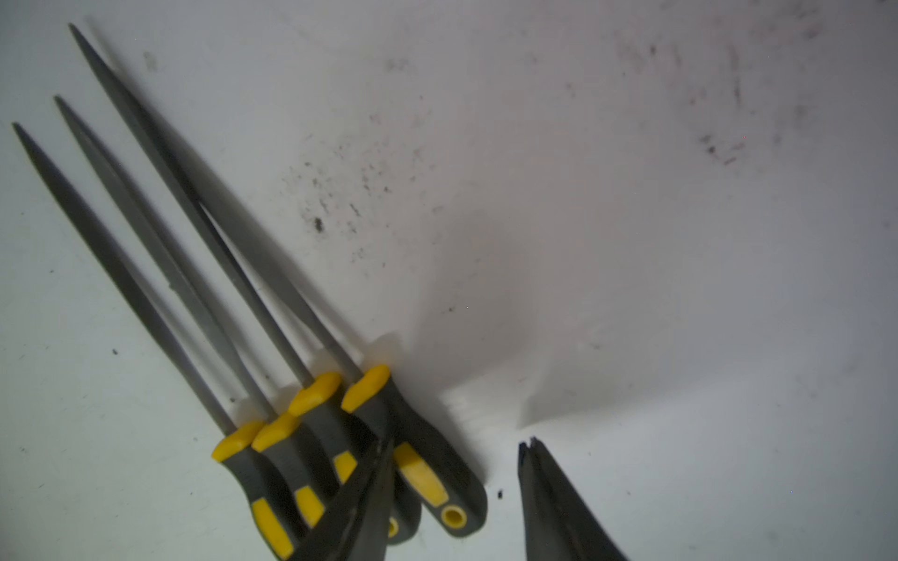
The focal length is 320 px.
* **range to the outermost file @ column 423, row 471 from gripper tips (metres):** 0.01
